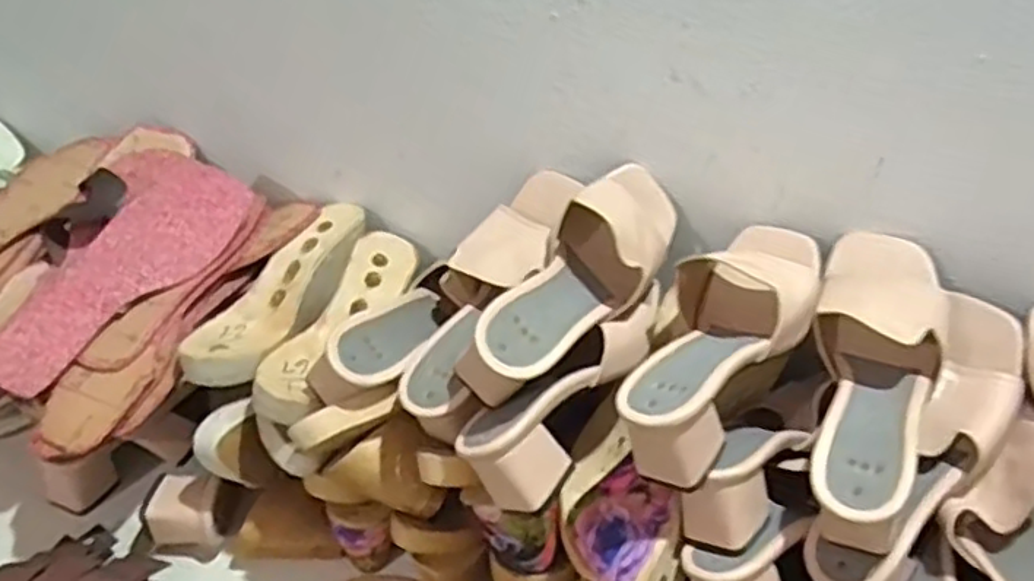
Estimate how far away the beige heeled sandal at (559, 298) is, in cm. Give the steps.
Edge pixels: (656, 180), (481, 401)
Actual span ≈ 20.6 cm
Span in pixels = √((656 − 481)² + (401 − 180)²) = 282 px
Focal length ≈ 820 px
Depth = focal length × actual span / span in pixels = 820 × 20.6 / 282 = 59.9 cm
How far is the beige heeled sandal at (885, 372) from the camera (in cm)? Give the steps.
Edge pixels: (900, 237), (833, 542)
Actual span ≈ 21.8 cm
Span in pixels = √((900 − 833)² + (542 − 237)²) = 312 px
Depth = focal length × actual span / span in pixels = 820 × 21.8 / 312 = 57.3 cm
